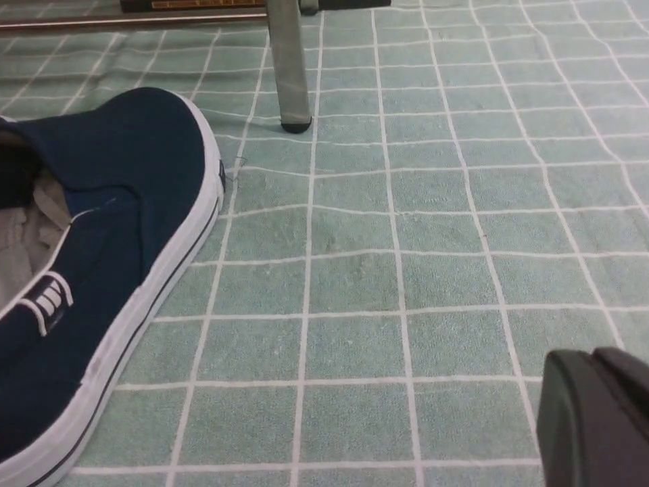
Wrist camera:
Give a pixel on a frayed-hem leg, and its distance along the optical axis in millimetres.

not in frame

